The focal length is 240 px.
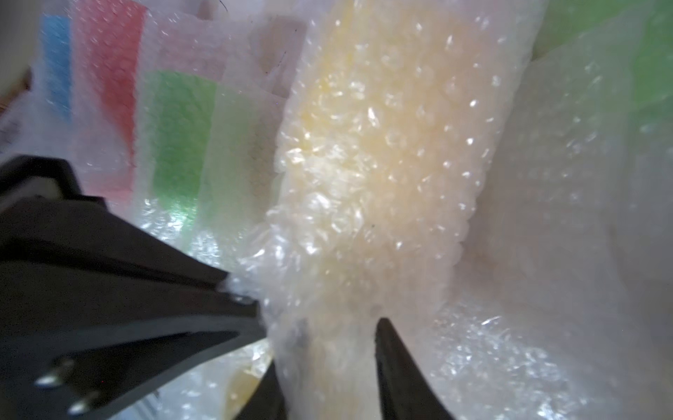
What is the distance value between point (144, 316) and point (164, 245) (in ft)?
0.08

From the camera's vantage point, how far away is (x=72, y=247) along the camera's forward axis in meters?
0.07

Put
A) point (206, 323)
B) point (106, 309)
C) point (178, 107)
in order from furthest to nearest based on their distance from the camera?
point (178, 107) > point (206, 323) > point (106, 309)

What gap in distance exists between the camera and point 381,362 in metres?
0.08

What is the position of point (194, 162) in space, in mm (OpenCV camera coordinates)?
(-110, -32, 179)

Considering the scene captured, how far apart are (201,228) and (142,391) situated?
0.372 ft

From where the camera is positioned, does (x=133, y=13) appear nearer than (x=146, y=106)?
No

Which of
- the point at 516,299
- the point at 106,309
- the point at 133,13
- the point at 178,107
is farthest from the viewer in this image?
the point at 133,13

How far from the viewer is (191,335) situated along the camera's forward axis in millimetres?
95

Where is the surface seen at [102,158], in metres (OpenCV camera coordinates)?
(-0.231, -0.044, 0.230)

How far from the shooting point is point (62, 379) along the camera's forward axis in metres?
0.07

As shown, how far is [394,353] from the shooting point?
0.244ft

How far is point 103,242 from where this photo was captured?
7.4 centimetres

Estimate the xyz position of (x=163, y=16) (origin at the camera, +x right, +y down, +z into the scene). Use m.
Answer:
(-0.125, -0.127, 0.168)

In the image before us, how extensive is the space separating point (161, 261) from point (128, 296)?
0.01 m

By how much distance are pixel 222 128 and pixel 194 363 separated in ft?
0.49

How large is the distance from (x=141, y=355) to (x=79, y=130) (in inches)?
10.07

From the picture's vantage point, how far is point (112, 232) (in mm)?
78

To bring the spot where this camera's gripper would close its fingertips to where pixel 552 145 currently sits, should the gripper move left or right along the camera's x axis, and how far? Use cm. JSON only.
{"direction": "right", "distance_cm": 11.8}

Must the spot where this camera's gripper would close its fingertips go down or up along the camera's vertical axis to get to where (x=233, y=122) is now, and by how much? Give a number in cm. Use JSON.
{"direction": "up", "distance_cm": 11.4}

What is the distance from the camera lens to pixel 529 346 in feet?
0.47

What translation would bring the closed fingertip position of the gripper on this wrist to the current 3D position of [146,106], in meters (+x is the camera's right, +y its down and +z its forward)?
(-0.146, -0.121, 0.083)

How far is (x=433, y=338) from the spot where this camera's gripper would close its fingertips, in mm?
96

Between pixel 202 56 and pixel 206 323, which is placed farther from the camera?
pixel 202 56

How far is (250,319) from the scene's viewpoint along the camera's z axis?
95 millimetres

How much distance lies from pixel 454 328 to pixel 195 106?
23.5cm

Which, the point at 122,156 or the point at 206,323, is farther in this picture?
the point at 122,156
